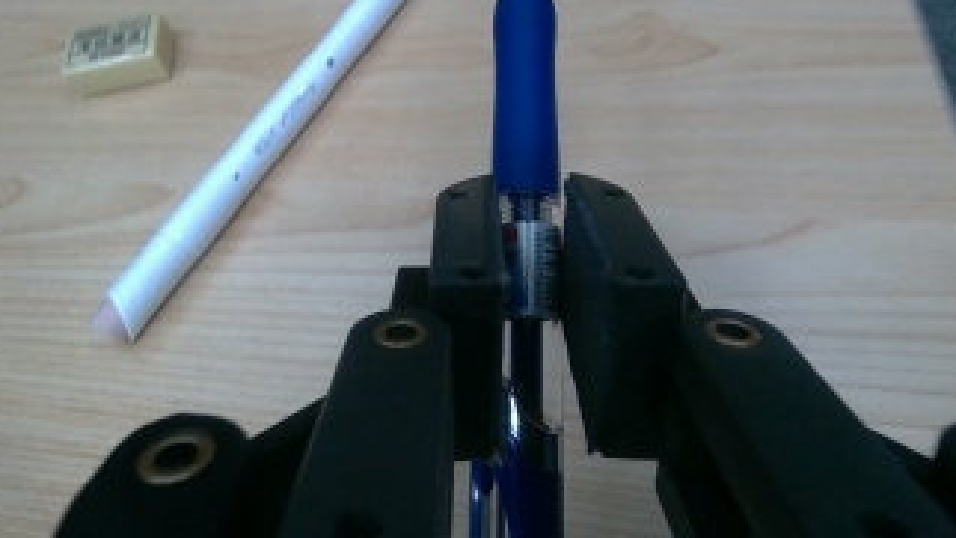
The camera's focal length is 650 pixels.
If the gripper drifted off the blue pen @ <524, 471> and ended up over the white marker @ <179, 242>, which way did it drift, left or right?

left

To give the blue pen @ <524, 471> more sideways clearance from the small eraser @ <117, 54>, which way should the blue pen @ <524, 471> be slid in the image, left or right?

right

From which side should air be blown at the white marker @ <179, 242> to move it toward the photo's middle, right or left?

left

If the small eraser @ <117, 54> gets towed away from the middle of the image, which side goes last, right or left?

right

